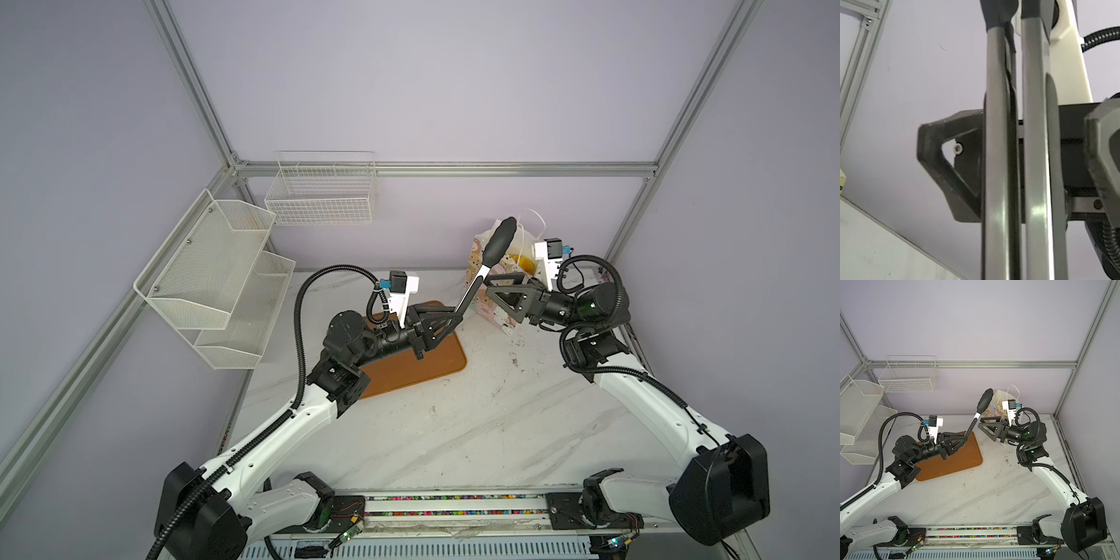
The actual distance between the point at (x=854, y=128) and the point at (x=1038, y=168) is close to 826 mm.
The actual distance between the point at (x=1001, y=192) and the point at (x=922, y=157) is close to 70 mm.
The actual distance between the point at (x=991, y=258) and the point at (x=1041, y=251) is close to 13 mm.
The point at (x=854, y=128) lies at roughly 859 mm from the camera.
